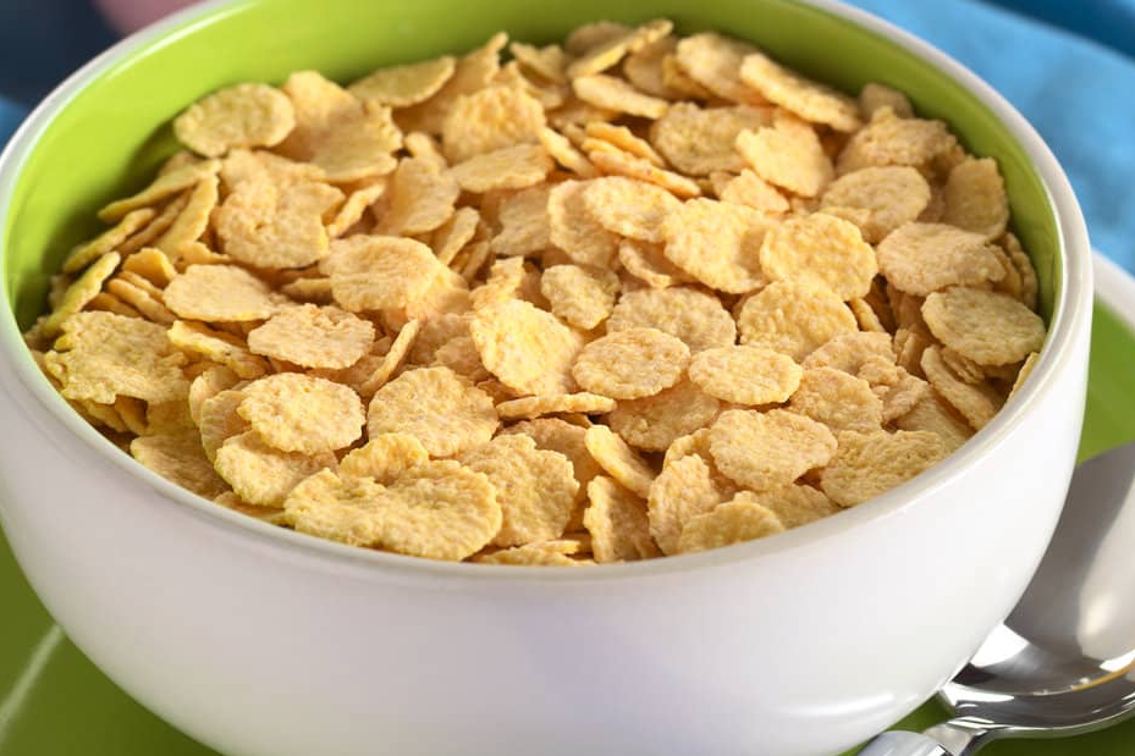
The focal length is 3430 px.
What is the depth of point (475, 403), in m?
0.418
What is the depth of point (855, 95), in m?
0.468
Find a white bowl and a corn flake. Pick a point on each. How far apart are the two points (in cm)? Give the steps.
White bowl: pixel (510, 635), depth ≈ 37.8 cm
Corn flake: pixel (235, 120), depth ≈ 46.1 cm
Offset in the image plane ≈ 6.5 cm
Depth offset = 46.1 - 37.8 = 8.3 cm
Distance = √(offset in the image plane² + depth offset²) = √(6.5² + 8.3²) = 10.5 cm
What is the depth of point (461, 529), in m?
0.396
